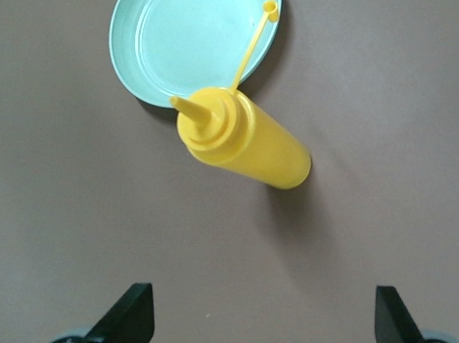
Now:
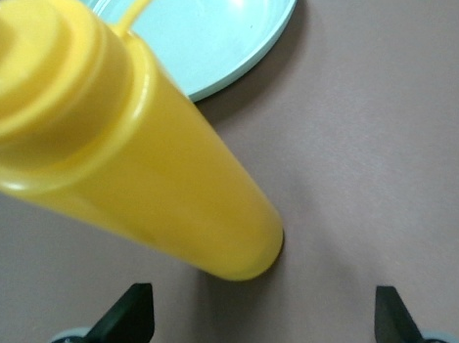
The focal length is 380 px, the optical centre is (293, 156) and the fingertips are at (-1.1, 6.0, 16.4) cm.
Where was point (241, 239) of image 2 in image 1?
[291, 165]
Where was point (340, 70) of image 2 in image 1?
[321, 44]
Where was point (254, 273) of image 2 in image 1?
[299, 182]
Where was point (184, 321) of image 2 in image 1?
[266, 214]
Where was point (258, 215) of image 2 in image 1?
[297, 150]
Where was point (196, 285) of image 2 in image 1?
[267, 193]
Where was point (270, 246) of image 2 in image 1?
[306, 167]
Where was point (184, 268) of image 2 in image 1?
[258, 183]
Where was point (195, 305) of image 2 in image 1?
[270, 205]
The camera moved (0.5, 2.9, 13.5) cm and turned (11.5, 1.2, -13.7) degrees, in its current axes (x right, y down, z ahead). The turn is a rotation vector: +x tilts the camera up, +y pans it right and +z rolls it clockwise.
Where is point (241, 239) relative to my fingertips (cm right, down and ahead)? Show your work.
Same point in image 1: (291, 165)
Lens distortion: small
Without the rotation = (291, 165) rotated by (-11.5, -1.2, 13.7) degrees = (272, 240)
Shift in x = 272 − 241 = 31 px
Pixels from centre = 272 − 293 = -21 px
Depth = (focal length × move right − pixels from centre × move ahead) / shift = (380 × 0.5 − (-21) × 13.5) / 31 = (190 − (-283.5)) / 31 = 473.5 / 31 = 15.3 cm
Right of the camera = (x − centre x) × depth / focal length = (241 − 293) × 15.3 / 380 = -2.1 cm
Down from the camera = (y − centre y) × depth / focal length = (239 − 156) × 15.3 / 380 = 3.3 cm
From the fingertips = (right, down, depth) − fingertips = (-2.1, 3.3, 15.3) − (-1.1, 6.0, 16.4) = (-1.0, -2.7, -1.1) cm
Between the fingers? no
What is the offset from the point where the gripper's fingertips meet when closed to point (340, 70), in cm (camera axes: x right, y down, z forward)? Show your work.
Same point in image 1: (321, 44)
Lens distortion: small
Without the rotation = (321, 44) rotated by (-11.5, -1.2, 13.7) degrees = (328, 131)
Shift in y = 131 − 70 = 61 px
Pixels from centre = 131 − 156 = -25 px
Depth = (focal length × move down − pixels from centre × move ahead) / shift = (380 × 2.9 − (-25) × 13.5) / 61 = (1102 − (-337.5)) / 61 = 1439.5 / 61 = 23.6 cm
Right of the camera = (x − centre x) × depth / focal length = (340 − 293) × 23.6 / 380 = 2.9 cm
Down from the camera = (y − centre y) × depth / focal length = (70 − 156) × 23.6 / 380 = -5.3 cm
From the fingertips = (right, down, depth) − fingertips = (2.9, -5.3, 23.6) − (-1.1, 6.0, 16.4) = (4.0, -11.3, 7.2) cm
Between the fingers? no
